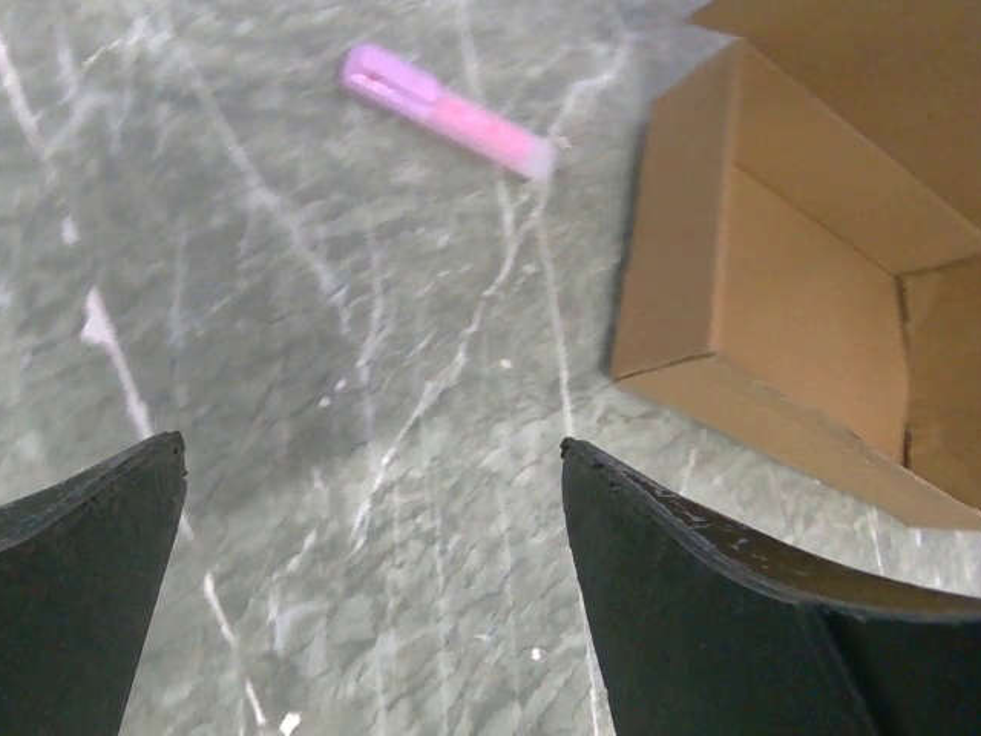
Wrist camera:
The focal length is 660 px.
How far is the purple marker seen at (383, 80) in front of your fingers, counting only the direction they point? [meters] 0.219
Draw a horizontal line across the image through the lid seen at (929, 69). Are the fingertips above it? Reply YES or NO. NO.
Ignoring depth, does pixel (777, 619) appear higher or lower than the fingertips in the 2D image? Lower.
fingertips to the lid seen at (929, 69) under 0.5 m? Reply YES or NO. YES.
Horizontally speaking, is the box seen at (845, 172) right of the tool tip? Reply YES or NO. YES.
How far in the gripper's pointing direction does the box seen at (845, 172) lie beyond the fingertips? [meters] 0.274
